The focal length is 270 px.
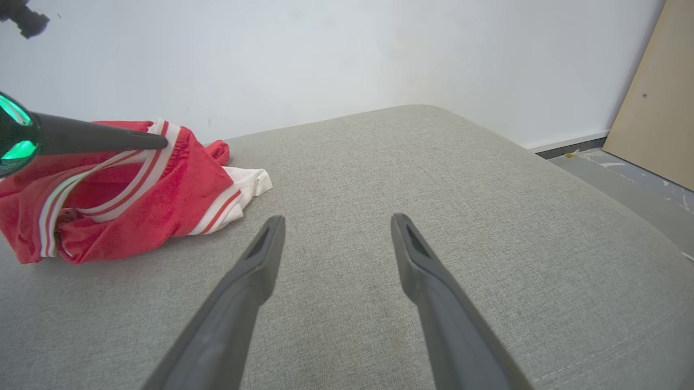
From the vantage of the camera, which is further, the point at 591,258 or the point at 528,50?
the point at 528,50

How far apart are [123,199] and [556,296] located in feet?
1.192

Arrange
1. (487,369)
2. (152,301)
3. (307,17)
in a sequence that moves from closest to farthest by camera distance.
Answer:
(487,369)
(152,301)
(307,17)

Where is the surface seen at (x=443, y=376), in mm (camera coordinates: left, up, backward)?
(-24, -40, -65)

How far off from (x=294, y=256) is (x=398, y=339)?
0.360ft

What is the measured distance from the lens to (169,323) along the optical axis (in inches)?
7.82

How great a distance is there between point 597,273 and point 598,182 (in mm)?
856

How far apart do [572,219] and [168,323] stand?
1.196ft

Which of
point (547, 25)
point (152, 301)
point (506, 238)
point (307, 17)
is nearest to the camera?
point (152, 301)

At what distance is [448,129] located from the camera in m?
0.420

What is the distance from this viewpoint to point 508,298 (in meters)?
0.197

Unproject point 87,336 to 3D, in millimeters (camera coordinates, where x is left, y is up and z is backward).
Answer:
(200, -93, -194)

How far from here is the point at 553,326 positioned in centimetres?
18.0

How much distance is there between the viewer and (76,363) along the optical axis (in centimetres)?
18.1

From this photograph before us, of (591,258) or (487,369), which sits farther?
(591,258)

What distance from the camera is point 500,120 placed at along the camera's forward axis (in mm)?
802

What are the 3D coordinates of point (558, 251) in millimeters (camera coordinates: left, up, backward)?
(-182, -31, -223)

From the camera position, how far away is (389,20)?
59.4 centimetres

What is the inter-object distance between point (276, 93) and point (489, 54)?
0.561m

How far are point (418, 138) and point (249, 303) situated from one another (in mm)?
369

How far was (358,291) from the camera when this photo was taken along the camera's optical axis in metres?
0.209

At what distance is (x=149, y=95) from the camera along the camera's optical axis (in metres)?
0.570

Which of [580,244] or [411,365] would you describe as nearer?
[411,365]
